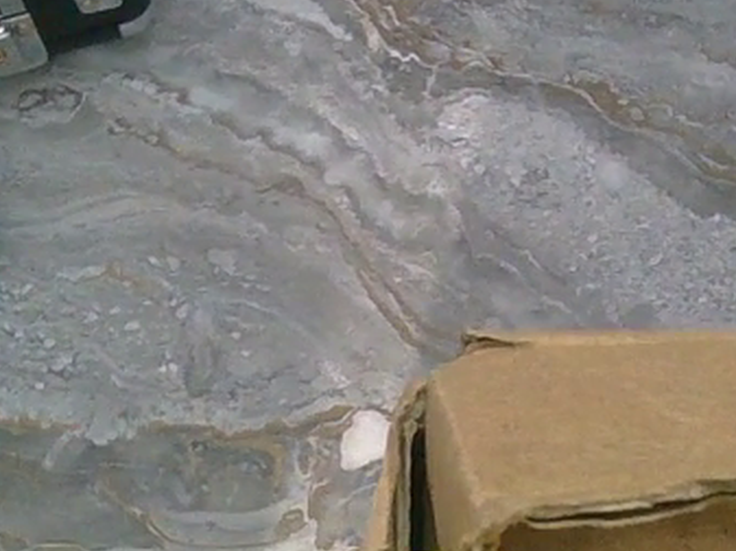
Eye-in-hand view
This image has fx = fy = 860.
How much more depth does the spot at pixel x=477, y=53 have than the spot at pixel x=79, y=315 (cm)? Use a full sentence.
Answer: The camera's distance to the spot at pixel x=477, y=53 is greater than its distance to the spot at pixel x=79, y=315 by 4.5 cm.
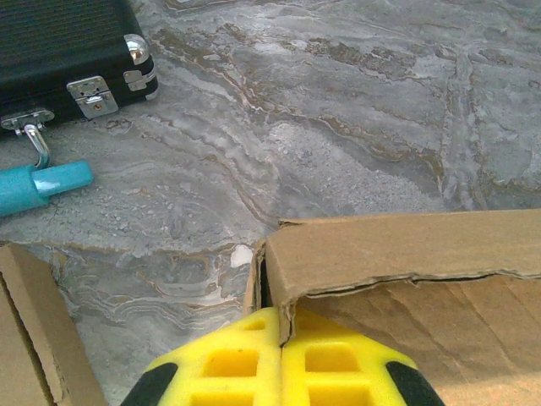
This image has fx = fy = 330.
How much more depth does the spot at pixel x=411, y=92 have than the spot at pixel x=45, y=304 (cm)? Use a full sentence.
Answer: The camera's distance to the spot at pixel x=411, y=92 is greater than its distance to the spot at pixel x=45, y=304 by 14.3 cm.
